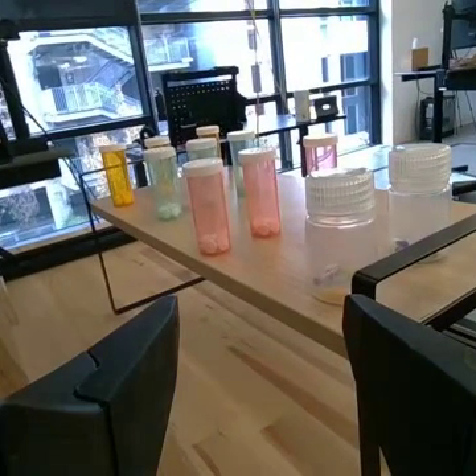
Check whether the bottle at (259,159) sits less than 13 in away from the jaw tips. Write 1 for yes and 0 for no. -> 1
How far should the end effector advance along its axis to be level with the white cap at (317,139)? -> 9.0 in.
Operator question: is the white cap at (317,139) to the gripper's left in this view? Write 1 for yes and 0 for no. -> 0
